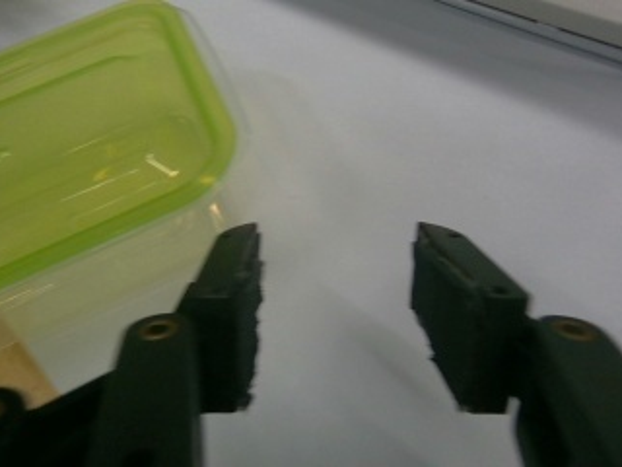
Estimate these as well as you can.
1. The box near (x=55, y=166) — depth?
1: 0.193m 2: 0.111m
1
2. What is the depth value of the surface at (x=457, y=43)?
1: 0.352m 2: 0.069m 3: 0.204m 4: 0.118m
3
3. How far is the surface at (x=333, y=329) away from the box near (x=55, y=166)?
1: 0.150m 2: 0.090m
1
4. For the log: distance between the surface at (x=228, y=364) and the surface at (x=584, y=55)?
1: 0.099m 2: 0.429m 3: 0.206m
3
5. Which has the larger depth value, the surface at (x=539, y=362) or the surface at (x=584, y=55)?
1: the surface at (x=539, y=362) 2: the surface at (x=584, y=55)
2
6. The surface at (x=28, y=290) or the surface at (x=333, y=329), farther from camera?
1: the surface at (x=333, y=329) 2: the surface at (x=28, y=290)
2
7. Distance from the surface at (x=28, y=290) to the surface at (x=525, y=139)?
1: 0.148m 2: 0.211m
2
8. depth from camera for the surface at (x=228, y=364)
1: 0.074m 2: 0.041m
1
